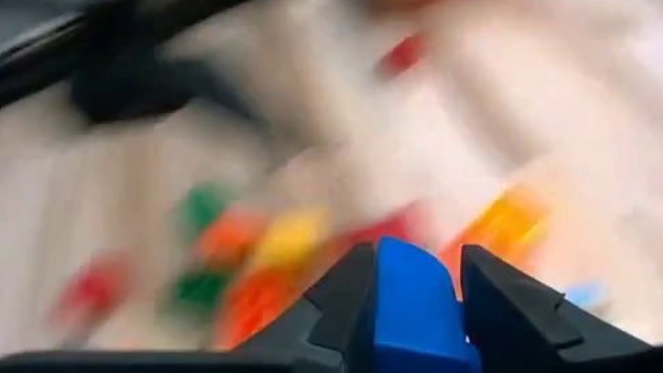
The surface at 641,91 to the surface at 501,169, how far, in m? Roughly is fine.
Looks like 0.12m.

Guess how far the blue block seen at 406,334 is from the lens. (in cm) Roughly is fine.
Around 8cm.

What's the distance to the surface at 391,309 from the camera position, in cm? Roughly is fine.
9cm from the camera.

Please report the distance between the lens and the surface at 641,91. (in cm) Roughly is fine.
Roughly 29cm.

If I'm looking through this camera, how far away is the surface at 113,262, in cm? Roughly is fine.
I'd say 37cm.

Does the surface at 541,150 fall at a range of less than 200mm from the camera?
nope

